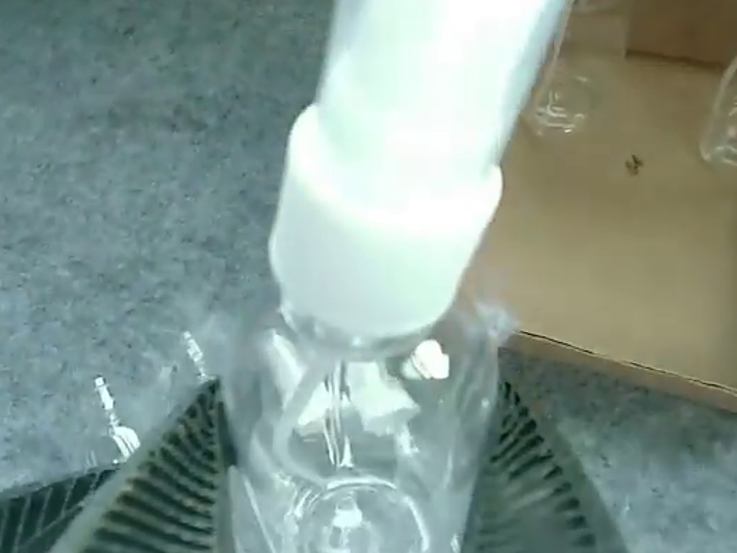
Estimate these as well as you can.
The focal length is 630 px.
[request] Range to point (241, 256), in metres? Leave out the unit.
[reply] 0.294
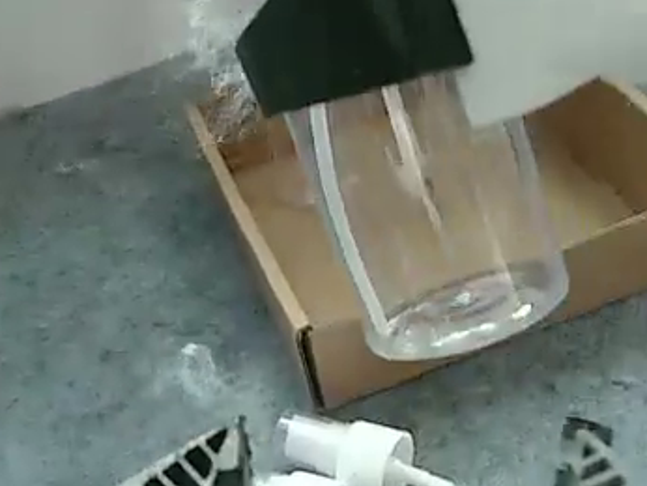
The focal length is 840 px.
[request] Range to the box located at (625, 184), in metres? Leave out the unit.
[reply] 0.336
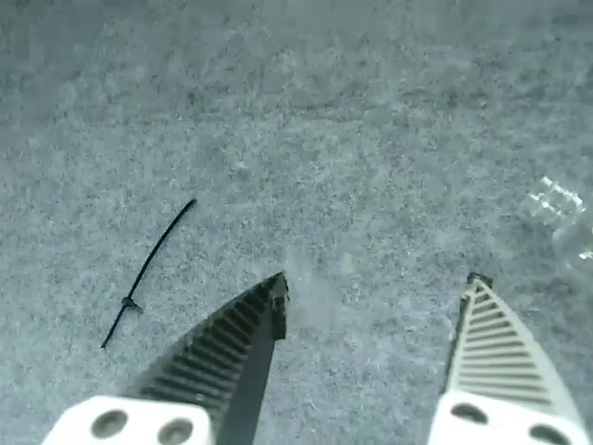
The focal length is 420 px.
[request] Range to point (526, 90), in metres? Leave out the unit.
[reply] 0.184
